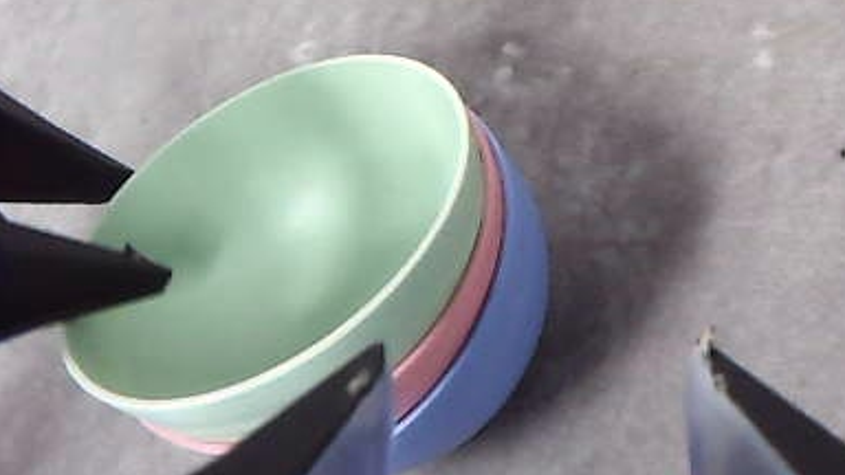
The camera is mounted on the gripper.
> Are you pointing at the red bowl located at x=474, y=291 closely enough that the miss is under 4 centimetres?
Nope.
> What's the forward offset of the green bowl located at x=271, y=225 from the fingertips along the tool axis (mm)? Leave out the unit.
243
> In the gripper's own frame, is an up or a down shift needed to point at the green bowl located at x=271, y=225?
down
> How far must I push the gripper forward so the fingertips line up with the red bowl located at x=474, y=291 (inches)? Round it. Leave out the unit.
6
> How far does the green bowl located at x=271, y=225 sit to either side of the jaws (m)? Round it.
left 0.11
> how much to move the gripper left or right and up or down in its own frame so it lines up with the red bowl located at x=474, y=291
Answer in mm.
left 20, down 67
